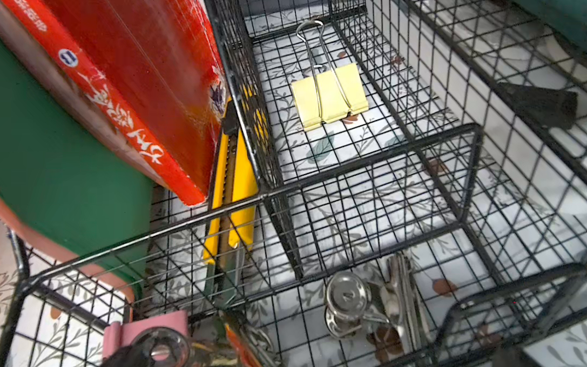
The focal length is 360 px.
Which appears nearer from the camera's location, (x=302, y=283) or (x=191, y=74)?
(x=302, y=283)

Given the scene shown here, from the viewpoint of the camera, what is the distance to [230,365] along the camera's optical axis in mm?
151

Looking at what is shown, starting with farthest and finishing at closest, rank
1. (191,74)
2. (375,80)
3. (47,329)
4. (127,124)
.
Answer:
(375,80), (191,74), (47,329), (127,124)

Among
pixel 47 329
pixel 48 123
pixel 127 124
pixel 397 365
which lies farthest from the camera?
pixel 47 329

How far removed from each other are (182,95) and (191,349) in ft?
0.454

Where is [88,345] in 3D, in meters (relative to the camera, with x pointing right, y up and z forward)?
(-0.106, -0.078, 0.206)

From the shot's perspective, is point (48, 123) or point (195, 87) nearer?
point (48, 123)

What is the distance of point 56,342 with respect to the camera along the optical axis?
21.0 centimetres

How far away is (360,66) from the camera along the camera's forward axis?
0.307m

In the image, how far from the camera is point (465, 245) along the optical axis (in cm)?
19.4

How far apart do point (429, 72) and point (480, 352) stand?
175 mm

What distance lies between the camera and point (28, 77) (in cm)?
16.0

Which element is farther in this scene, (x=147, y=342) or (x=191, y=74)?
(x=191, y=74)

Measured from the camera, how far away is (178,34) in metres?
0.241

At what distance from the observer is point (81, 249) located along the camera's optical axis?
168 millimetres

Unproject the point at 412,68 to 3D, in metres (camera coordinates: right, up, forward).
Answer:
(0.098, 0.088, 0.284)

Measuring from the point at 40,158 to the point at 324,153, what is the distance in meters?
0.158

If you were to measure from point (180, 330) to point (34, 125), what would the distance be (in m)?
0.101

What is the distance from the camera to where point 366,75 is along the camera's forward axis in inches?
11.63

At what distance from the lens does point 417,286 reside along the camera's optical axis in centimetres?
18.5

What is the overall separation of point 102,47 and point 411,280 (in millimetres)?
182

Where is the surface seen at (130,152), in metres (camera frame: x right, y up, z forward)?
(-0.086, 0.016, 0.203)

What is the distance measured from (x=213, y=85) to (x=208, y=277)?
0.136 m
